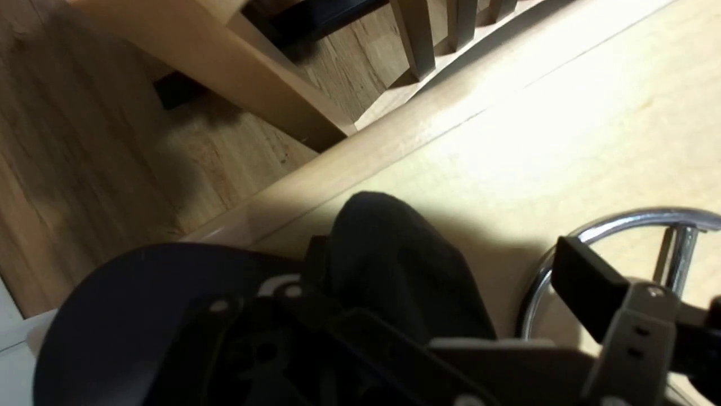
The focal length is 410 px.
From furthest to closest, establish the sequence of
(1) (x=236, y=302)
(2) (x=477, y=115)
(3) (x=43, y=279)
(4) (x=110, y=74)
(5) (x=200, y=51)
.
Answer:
1. (3) (x=43, y=279)
2. (4) (x=110, y=74)
3. (2) (x=477, y=115)
4. (5) (x=200, y=51)
5. (1) (x=236, y=302)

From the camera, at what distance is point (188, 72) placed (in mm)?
186

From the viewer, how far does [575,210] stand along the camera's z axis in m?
0.195

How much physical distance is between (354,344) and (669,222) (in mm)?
173

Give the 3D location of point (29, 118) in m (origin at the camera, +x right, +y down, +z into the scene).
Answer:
(-0.880, -0.225, 1.089)

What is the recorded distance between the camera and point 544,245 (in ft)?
0.650

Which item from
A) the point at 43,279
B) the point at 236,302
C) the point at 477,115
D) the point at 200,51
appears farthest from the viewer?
the point at 43,279

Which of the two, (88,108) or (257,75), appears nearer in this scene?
(257,75)

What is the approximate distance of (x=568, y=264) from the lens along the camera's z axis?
0.146m

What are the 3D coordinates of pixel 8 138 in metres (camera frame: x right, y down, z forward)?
(-0.947, -0.173, 1.102)

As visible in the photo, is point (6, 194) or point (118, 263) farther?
point (6, 194)

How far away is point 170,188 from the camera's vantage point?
3.463 feet

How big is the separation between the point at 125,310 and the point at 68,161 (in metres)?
1.115

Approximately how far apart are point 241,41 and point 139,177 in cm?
102.7

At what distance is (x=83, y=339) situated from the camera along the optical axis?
195 mm

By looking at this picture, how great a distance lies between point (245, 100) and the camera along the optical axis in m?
0.226

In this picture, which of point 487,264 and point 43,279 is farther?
point 43,279

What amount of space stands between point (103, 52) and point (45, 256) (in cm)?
56.5

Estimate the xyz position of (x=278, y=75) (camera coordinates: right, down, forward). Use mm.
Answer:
(-44, -66, 213)

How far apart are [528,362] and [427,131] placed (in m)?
0.133

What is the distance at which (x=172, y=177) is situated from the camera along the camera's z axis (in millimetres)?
1052

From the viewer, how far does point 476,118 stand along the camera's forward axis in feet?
0.653

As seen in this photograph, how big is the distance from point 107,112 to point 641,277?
1197 millimetres
